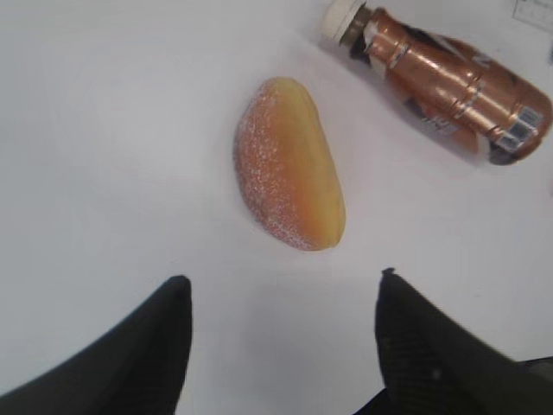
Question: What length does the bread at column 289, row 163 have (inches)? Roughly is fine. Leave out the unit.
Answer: 4

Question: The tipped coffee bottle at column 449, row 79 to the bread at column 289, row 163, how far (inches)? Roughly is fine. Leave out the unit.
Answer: 5

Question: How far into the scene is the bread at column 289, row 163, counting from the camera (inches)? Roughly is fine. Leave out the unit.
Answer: 10

